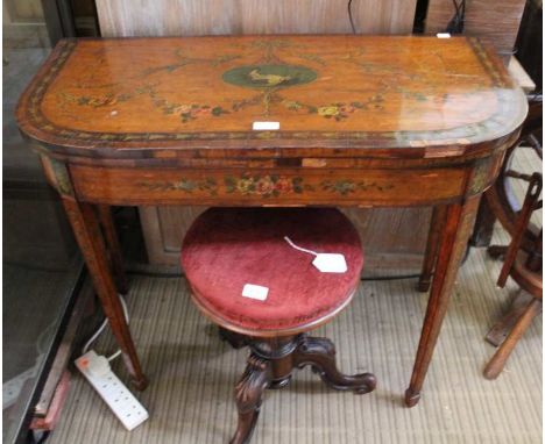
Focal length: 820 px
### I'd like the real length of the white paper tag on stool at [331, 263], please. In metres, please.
roughly 0.064 metres

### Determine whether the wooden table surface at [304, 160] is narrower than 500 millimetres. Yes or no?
no

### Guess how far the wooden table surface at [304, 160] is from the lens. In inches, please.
roughly 53.1 inches

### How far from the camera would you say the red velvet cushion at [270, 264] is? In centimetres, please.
roughly 153.1 centimetres

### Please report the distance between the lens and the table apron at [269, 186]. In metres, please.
roughly 1.397 metres

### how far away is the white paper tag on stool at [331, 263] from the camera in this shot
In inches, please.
roughly 60.5 inches

